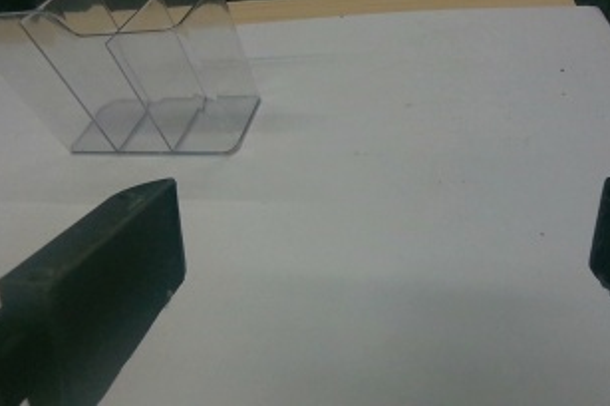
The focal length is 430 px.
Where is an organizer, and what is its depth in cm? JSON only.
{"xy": [118, 52], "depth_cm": 22.8}
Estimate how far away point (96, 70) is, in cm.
23.6
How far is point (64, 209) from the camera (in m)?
0.26
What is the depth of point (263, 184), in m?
0.25
